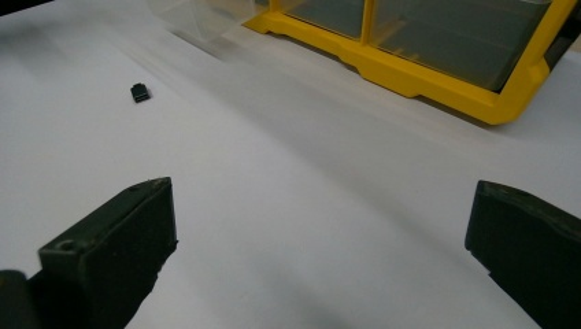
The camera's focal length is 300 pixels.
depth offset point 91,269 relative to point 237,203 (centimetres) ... -14.7
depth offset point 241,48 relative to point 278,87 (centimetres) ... 5.2
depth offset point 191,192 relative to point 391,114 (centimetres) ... -3.6
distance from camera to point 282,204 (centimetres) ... 19.9
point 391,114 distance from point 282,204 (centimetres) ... 12.2
